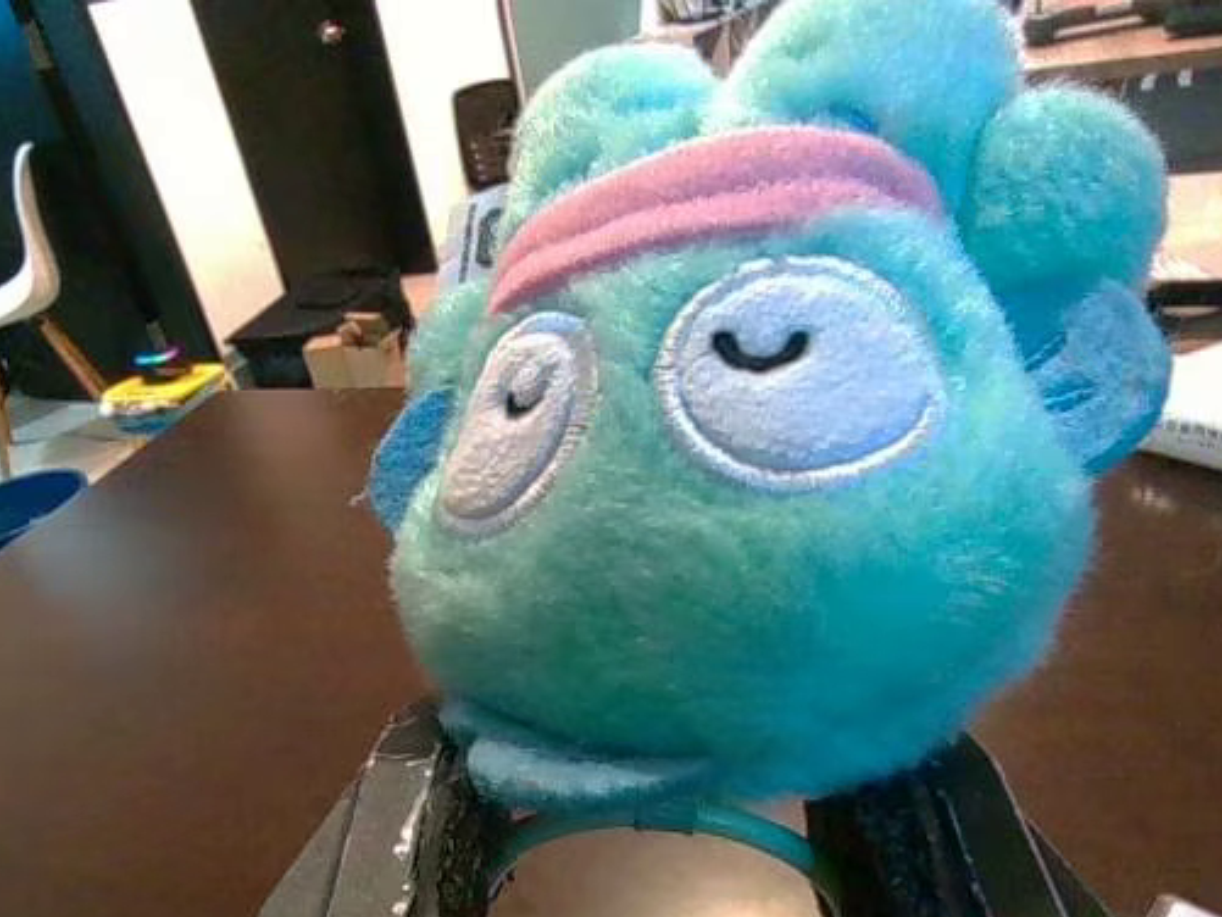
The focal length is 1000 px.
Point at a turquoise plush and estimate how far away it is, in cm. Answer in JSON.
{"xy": [735, 498], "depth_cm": 7.3}
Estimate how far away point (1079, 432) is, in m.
0.085
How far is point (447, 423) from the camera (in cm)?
10.1
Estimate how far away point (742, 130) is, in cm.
8.7
